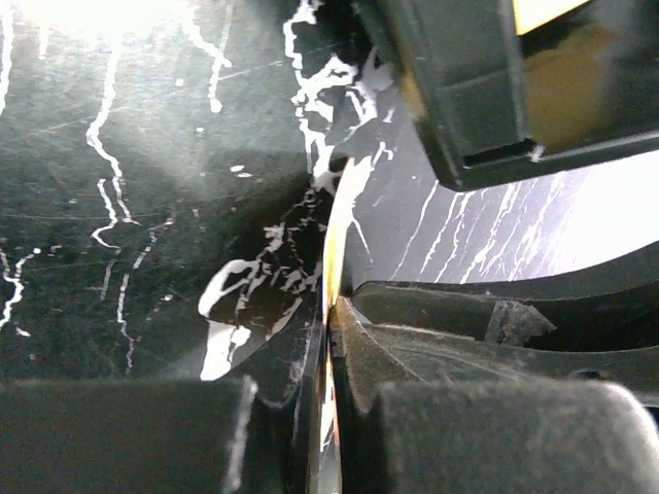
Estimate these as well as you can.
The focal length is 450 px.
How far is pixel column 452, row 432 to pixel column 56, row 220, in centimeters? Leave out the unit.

8.8

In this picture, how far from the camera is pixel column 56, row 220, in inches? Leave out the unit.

3.5

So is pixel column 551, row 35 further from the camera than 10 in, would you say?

Nope

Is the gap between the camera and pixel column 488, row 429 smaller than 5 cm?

Yep

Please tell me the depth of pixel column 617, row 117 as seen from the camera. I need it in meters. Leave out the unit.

0.120

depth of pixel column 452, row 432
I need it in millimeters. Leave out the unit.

31

